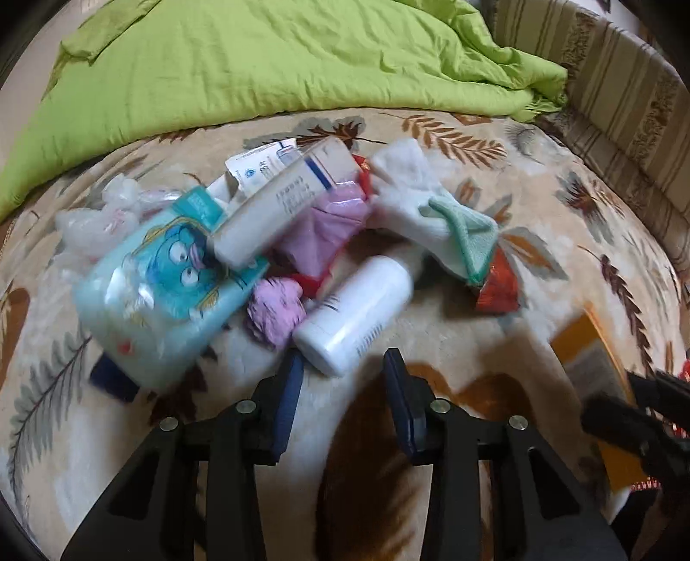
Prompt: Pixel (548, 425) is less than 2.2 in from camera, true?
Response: No.

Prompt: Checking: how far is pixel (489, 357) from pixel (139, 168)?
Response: Roughly 14.5 in.

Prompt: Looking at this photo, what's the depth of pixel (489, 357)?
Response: About 5.1 in.

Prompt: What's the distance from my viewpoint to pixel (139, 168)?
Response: The camera is 8.3 in from pixel (139, 168).

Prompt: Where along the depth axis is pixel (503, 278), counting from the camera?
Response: About 5.1 in from the camera.

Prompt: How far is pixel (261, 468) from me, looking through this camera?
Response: Its depth is about 3.6 in.

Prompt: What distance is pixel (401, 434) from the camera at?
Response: Its depth is about 3.0 in.

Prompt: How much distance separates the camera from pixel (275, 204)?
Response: Maybe 3.6 in.

